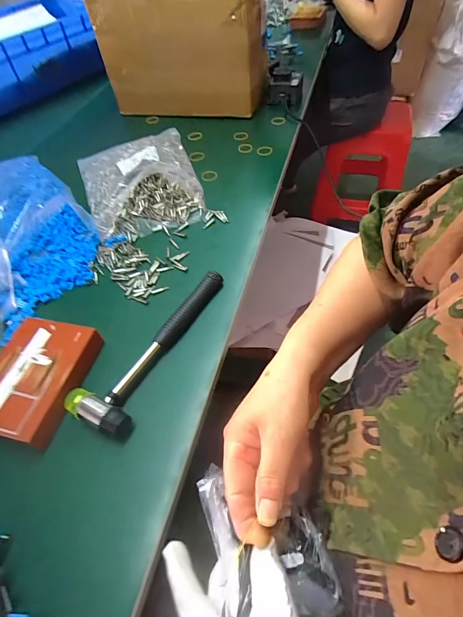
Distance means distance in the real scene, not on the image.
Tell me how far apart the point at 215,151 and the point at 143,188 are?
0.331m

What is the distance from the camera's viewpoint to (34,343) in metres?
0.403

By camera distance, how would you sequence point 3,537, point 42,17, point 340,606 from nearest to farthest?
point 340,606 → point 3,537 → point 42,17

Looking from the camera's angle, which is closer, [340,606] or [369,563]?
[369,563]

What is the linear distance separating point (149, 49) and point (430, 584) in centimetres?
92.9

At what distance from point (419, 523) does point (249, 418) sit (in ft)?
0.420

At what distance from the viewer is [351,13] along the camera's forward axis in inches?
38.84

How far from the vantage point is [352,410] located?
268 millimetres

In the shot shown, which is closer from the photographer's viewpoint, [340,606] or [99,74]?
[340,606]

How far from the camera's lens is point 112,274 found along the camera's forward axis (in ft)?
1.652

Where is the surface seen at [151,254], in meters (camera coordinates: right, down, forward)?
(-0.124, -0.084, 0.519)

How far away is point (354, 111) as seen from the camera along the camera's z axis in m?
1.179

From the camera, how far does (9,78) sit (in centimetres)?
89.6

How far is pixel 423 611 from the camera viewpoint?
0.178 m

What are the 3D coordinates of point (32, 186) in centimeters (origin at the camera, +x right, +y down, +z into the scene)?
(-36.3, -22.2, 60.9)

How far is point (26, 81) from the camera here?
92.6cm

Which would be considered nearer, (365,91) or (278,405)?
(278,405)

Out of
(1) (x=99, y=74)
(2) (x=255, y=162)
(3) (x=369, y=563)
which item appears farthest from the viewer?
(1) (x=99, y=74)

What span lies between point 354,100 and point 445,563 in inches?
52.48

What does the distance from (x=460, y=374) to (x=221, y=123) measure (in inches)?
31.29

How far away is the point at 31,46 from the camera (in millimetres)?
892

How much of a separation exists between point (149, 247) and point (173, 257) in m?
0.047

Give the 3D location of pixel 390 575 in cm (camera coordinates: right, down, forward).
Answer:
(9.4, 15.9, 19.8)
